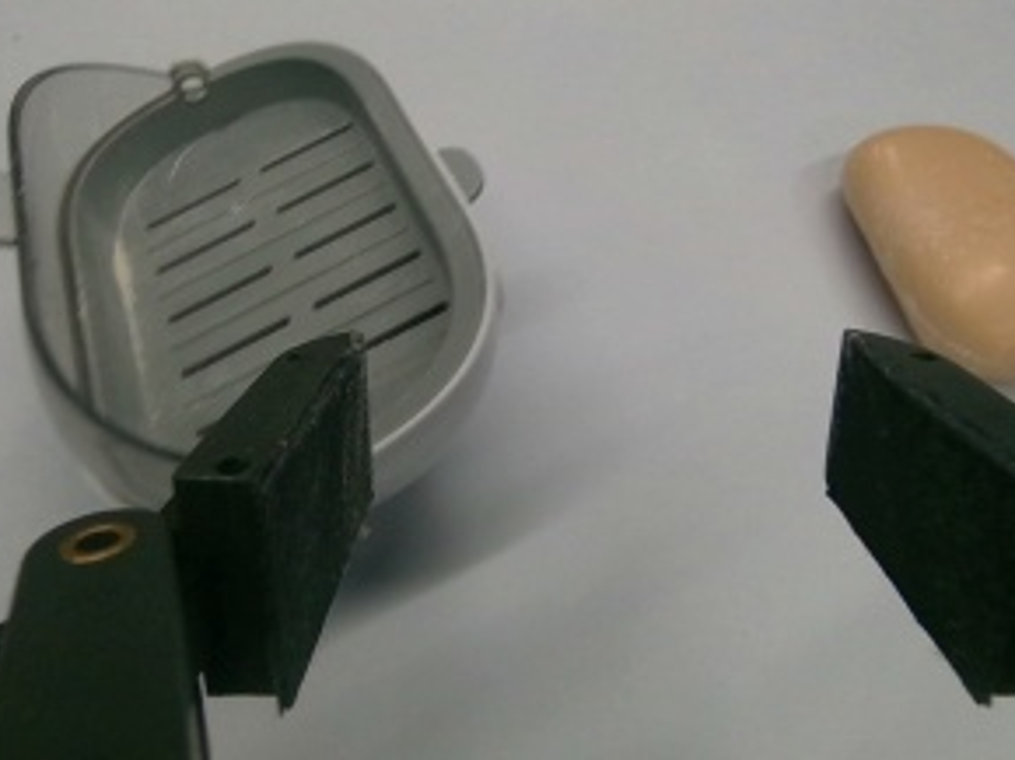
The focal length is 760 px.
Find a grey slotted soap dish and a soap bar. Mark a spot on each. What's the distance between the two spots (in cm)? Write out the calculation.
Grey slotted soap dish: pixel (239, 222), depth ≈ 18.5 cm
Soap bar: pixel (988, 264), depth ≈ 19.6 cm
Gap in the image plane ≈ 19.0 cm
Depth gap = 19.6 - 18.5 = 1.1 cm
Straight-line distance = sqrt(gap in the image plane^2 + depth gap^2) = sqrt(19.0^2 + 1.1^2) = 19.0 cm
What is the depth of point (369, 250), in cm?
17.1
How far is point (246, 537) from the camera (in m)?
0.066
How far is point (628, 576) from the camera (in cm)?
16.7
